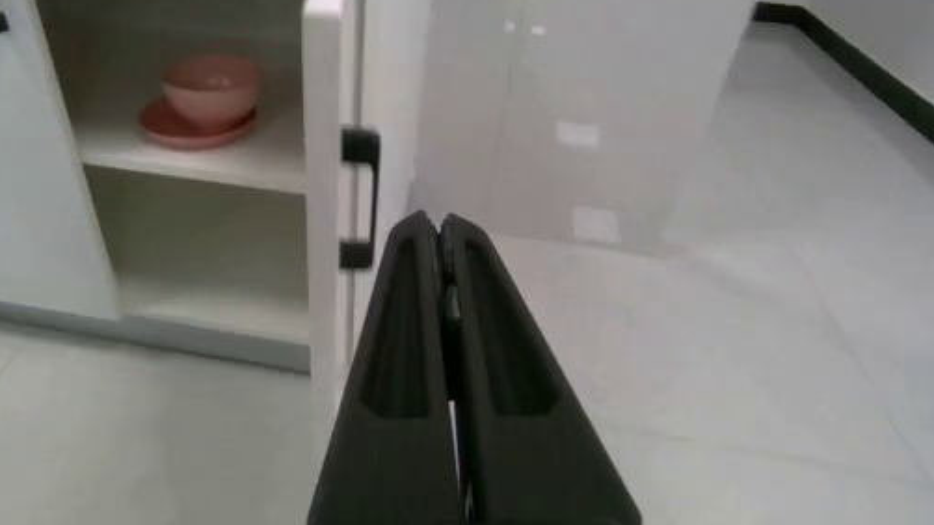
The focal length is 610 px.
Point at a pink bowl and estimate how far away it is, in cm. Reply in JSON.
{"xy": [194, 92], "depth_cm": 83.8}
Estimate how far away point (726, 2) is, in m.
1.118
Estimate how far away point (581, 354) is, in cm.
113.1
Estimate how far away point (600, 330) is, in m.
1.178
